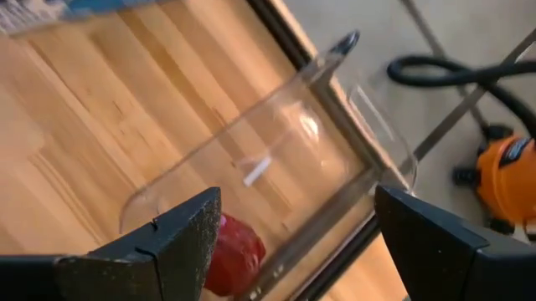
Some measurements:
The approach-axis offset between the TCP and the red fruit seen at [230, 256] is 109 millimetres.
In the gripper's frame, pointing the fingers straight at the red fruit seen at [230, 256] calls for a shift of 51 millimetres to the left and 128 millimetres down.
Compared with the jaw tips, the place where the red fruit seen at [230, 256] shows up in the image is lower.
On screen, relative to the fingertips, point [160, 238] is lower.
